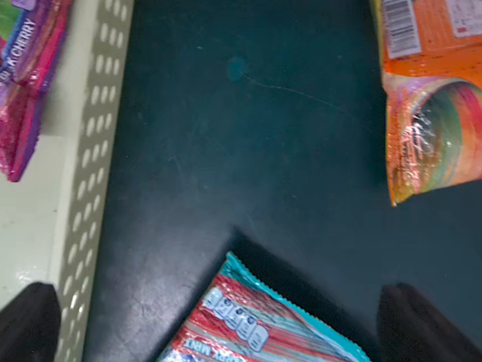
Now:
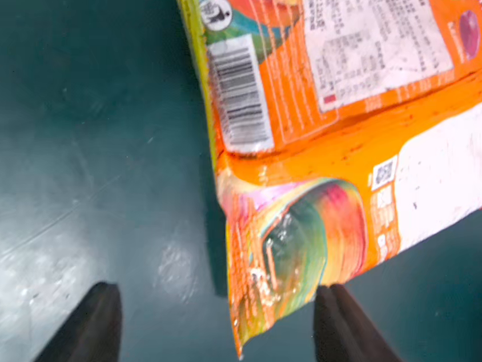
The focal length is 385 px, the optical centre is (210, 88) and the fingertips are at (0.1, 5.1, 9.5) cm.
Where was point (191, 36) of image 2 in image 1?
out of view
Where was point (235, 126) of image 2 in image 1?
[395, 40]
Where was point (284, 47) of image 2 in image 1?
out of view
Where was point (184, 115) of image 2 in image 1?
[363, 48]
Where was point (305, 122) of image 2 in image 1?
[443, 41]
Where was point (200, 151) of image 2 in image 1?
[369, 70]
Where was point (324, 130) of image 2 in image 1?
[457, 47]
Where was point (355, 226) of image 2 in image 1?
out of view
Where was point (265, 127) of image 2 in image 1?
[415, 39]
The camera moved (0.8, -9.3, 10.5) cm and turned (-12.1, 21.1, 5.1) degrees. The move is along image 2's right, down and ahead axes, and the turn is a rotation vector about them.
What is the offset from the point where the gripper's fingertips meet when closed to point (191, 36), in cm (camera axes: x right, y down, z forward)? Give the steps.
In image 1: out of view, so can't triangulate
Depth ≈ 12.4 cm
Right of the camera = (x - centre x) × depth / focal length = (191 - 210) × 12.4 / 385 = -0.6 cm
Down from the camera = (y - centre y) × depth / focal length = (36 - 88) × 12.4 / 385 = -1.7 cm
Offset = (right, down, depth) - fingertips = (-0.6, -1.7, 12.4) - (0.1, 5.1, 9.5) = (-0.7, -6.8, 2.9) cm
Would the fingertips close on that exact spot? no
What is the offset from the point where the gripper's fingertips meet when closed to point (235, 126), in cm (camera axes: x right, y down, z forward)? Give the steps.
In image 1: (395, 40)
Lens distortion: small
Without the rotation = (395, 40) rotated by (12.1, -21.1, -5.1) degrees = (237, -47)
Disparity in y = -47 - 126 = -173 px
Pixels from centre = -47 - 88 = -135 px
Depth = (focal length × move down - pixels from centre × move ahead) / disparity = (385 × (-9.3) - (-135) × 10.5) / (-173) = (-3580.5 - (-1417.5)) / (-173) = -2163 / (-173) = 12.5 cm
Right of the camera = (x - centre x) × depth / focal length = (235 - 210) × 12.5 / 385 = 0.8 cm
Down from the camera = (y - centre y) × depth / focal length = (126 - 88) × 12.5 / 385 = 1.2 cm
Offset = (right, down, depth) - fingertips = (0.8, 1.2, 12.5) - (0.1, 5.1, 9.5) = (0.7, -3.9, 3.0) cm
Would the fingertips close on that exact spot? no
